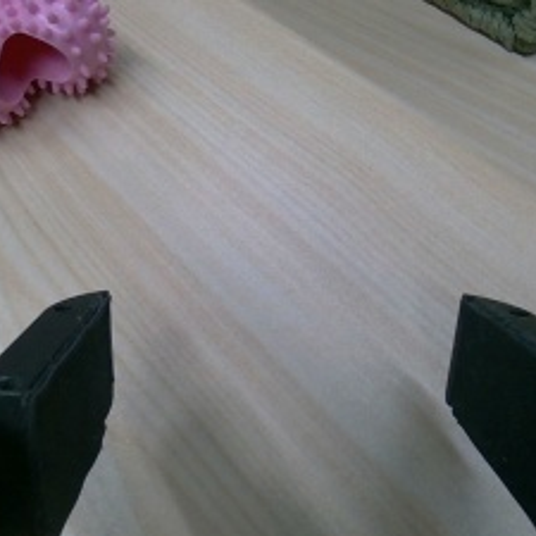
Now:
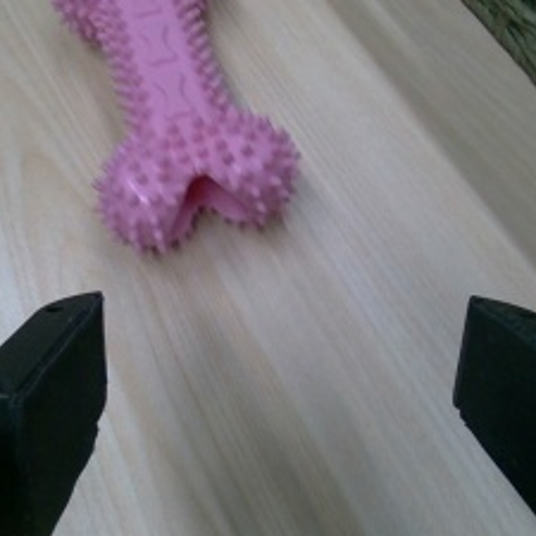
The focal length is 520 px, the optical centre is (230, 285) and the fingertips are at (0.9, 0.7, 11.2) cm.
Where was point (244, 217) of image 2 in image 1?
[73, 76]
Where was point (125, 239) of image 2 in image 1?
out of view
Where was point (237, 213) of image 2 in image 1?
[66, 74]
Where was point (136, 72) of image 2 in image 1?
out of view
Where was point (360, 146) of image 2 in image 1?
[180, 17]
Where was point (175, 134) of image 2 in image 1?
out of view
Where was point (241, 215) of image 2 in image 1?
[70, 74]
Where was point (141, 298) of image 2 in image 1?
out of view
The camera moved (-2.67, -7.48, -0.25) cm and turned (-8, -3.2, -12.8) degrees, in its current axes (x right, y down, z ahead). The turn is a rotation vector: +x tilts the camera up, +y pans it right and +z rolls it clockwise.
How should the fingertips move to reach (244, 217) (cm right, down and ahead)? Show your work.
In image 1: (73, 76)
Lens distortion: small
Without the rotation = (73, 76) rotated by (8, 3.2, 12.8) degrees = (155, -39)
Disparity in y = -39 - 217 = -256 px
Pixels from centre = -39 - 285 = -324 px
Depth = (focal length * move down - pixels from centre * move ahead) / disparity = (520 * (-7.48) - (-324) * (-0.25)) / (-256) = (-3889.6 - 81) / (-256) = -3970.6 / (-256) = 15.5 cm
Right of the camera = (x - centre x) * depth / focal length = (244 - 230) * 15.5 / 520 = 0.4 cm
Down from the camera = (y - centre y) * depth / focal length = (217 - 285) * 15.5 / 520 = -2.0 cm
Offset = (right, down, depth) - fingertips = (0.4, -2.0, 15.5) - (0.9, 0.7, 11.2) = (-0.5, -2.7, 4.3) cm
Is that point where the fingertips would close? no
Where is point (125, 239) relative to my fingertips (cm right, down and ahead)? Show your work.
In image 1: out of view, so can't triangulate
Estimated depth ≈ 14.8 cm
Right of the camera = (x - centre x) * depth / focal length = (125 - 230) * 14.8 / 520 = -3.0 cm
Down from the camera = (y - centre y) * depth / focal length = (239 - 285) * 14.8 / 520 = -1.3 cm
Offset = (right, down, depth) - fingertips = (-3.0, -1.3, 14.8) - (0.9, 0.7, 11.2) = (-3.9, -2.0, 3.6) cm
Is that point where the fingertips would close? no
